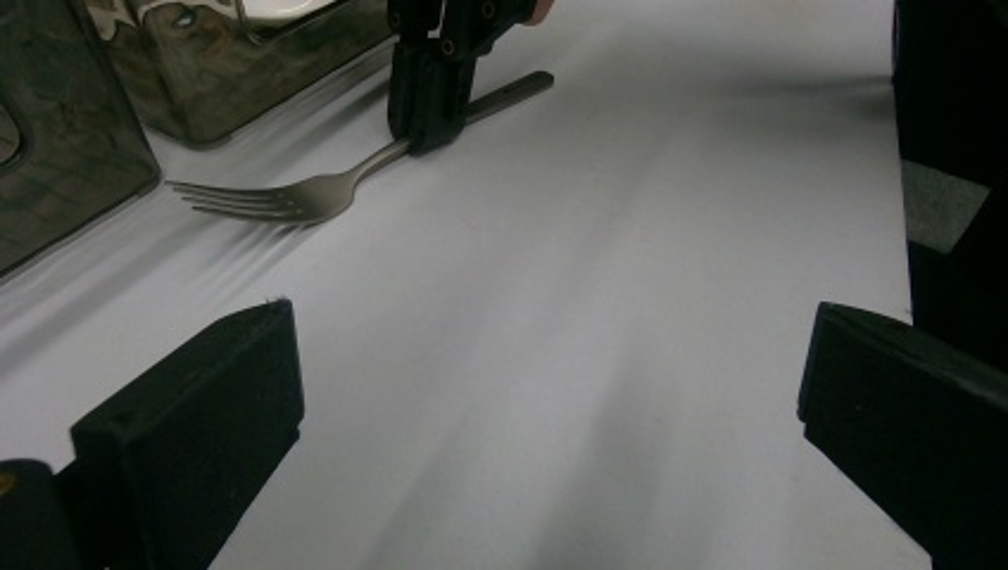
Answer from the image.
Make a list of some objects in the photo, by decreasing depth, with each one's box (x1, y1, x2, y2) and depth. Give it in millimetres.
1. clear plastic container: [86, 0, 390, 147], 184 mm
2. clear plastic container: [0, 0, 159, 276], 157 mm

